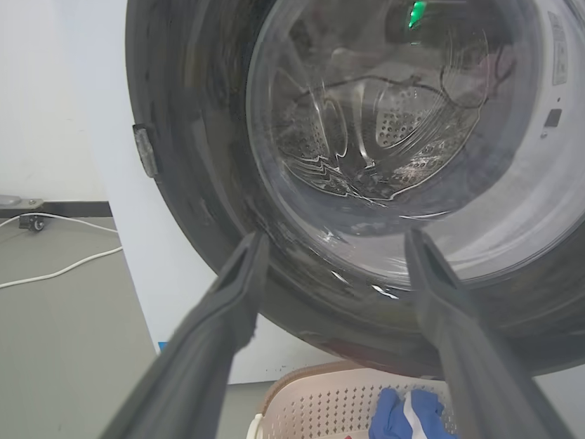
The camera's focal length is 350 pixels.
1. Less than 40 cm from the camera: is that where the spot at pixel (x=29, y=22) is?
No.
2. Estimate the camera's range to the spot at pixel (x=383, y=432). Reply in plain English.
The z-distance from the camera to the spot at pixel (x=383, y=432) is 44.6 cm.
3. Distance of the spot at pixel (x=382, y=388) from the lens? Reply in plain English.
Along the camera's viewing axis, the spot at pixel (x=382, y=388) is 49.0 cm out.
